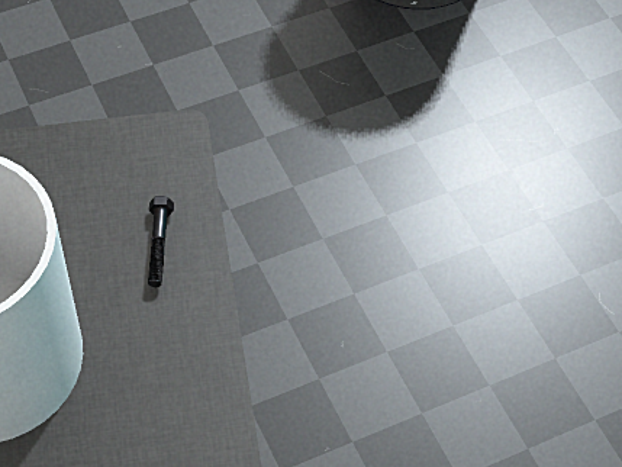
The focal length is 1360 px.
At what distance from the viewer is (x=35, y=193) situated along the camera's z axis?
492 millimetres

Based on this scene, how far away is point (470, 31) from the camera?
2.159 ft

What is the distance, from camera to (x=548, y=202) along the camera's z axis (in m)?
0.60

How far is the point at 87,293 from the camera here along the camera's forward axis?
1.859 ft

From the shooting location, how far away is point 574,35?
658 mm

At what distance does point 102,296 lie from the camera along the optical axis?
22.28 inches

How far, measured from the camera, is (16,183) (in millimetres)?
501

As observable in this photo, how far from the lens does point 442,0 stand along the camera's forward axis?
65.7 cm
